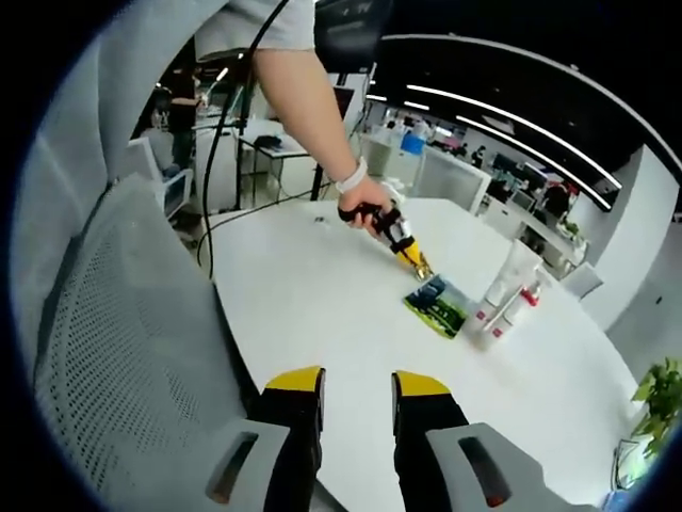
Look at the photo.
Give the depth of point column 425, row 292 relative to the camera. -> 42.5 cm
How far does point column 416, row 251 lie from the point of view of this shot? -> 44.4 cm
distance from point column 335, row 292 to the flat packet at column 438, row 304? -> 19.5 cm
